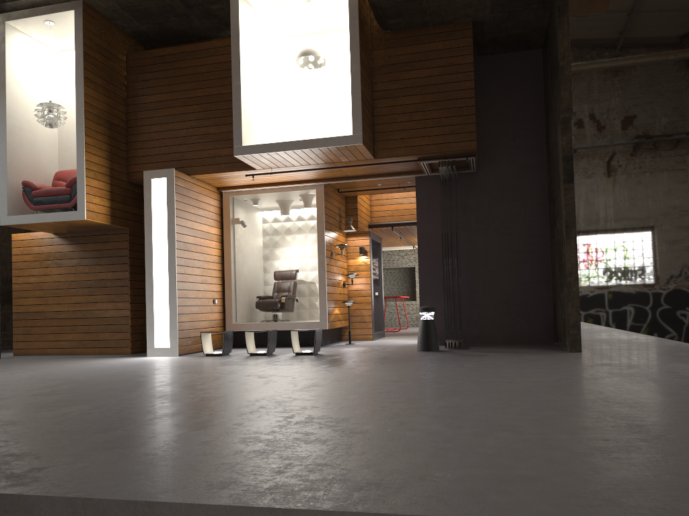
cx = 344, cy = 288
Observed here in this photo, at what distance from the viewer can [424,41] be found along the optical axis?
9.35m

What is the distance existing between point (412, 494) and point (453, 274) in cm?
736

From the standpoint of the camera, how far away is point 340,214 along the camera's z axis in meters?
12.2

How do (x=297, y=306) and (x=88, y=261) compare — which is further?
(x=297, y=306)

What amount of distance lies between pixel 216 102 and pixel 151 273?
312 cm

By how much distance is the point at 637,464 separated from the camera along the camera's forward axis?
8.36ft

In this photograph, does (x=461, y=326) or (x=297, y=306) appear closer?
(x=461, y=326)

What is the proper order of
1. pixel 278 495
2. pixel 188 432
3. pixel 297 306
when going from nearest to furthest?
1. pixel 278 495
2. pixel 188 432
3. pixel 297 306

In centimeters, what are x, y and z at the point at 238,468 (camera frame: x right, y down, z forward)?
(-48, 81, 268)

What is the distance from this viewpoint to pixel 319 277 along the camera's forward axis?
11.0 m

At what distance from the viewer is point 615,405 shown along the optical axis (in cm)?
398

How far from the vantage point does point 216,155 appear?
10135 millimetres

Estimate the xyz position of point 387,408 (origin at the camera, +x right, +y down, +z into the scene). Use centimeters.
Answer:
(30, 84, 412)

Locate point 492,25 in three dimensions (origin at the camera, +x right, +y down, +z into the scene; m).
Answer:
(2.32, -4.13, 9.35)

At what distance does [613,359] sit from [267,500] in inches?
236

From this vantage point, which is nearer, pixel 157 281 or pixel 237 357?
pixel 237 357

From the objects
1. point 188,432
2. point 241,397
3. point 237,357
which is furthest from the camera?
point 237,357

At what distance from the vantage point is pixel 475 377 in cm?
574

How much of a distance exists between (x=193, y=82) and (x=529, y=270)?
6.64m

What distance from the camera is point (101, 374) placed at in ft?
23.3

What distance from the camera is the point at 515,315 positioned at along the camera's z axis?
1027cm

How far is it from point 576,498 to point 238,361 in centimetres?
671

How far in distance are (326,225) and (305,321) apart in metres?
1.89
